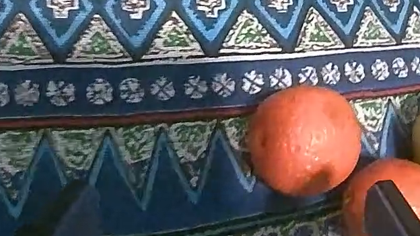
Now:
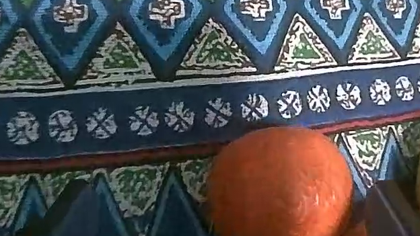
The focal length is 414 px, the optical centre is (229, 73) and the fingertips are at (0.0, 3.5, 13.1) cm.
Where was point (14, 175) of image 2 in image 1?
[92, 128]
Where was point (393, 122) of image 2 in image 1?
[391, 94]
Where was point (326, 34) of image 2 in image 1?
[335, 23]
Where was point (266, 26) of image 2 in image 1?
[288, 16]
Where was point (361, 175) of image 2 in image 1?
[367, 135]
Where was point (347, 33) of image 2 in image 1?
[352, 23]
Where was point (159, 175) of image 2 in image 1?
[209, 130]
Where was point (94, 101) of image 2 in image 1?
[156, 72]
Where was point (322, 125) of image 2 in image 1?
[334, 94]
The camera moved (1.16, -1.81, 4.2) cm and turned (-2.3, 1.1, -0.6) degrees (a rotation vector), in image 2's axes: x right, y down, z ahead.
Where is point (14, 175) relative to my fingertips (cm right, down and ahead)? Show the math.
Match in image 1: (92, 128)
Lens distortion: too large to triangulate
Depth by eye ≈ 12.0 cm
Right of the camera ≈ -7.1 cm
Down from the camera ≈ 3.4 cm
From the fingertips = (right, down, depth) - fingertips = (-7.1, 3.4, 12.0) - (0.0, 3.5, 13.1) = (-7.1, -0.1, -1.1) cm
Would the fingertips close on that exact spot? no
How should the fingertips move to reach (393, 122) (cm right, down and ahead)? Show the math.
Match in image 1: (391, 94)
Lens distortion: significant, but it mostly cancels in the depth
Without the rotation = (391, 94) rotated by (2.3, -1.1, 0.6) degrees = (382, 79)
Shift in y = 79 - 122 = -43 px
Pixels from centre = 79 - 73 = 6 px
Depth = (focal length · move down - pixels from centre · move ahead) / shift = (414 · (-1.81) - 6 · 4.2) / (-43) = (-749.34 - 25.2) / (-43) = -774.54 / (-43) = 18.0 cm
Right of the camera ≈ 7.6 cm
Down from the camera ≈ 2.3 cm
From the fingertips = (right, down, depth) - fingertips = (7.6, 2.3, 18.0) - (0.0, 3.5, 13.1) = (7.6, -1.2, 4.9) cm
Would the fingertips close on that exact spot? no
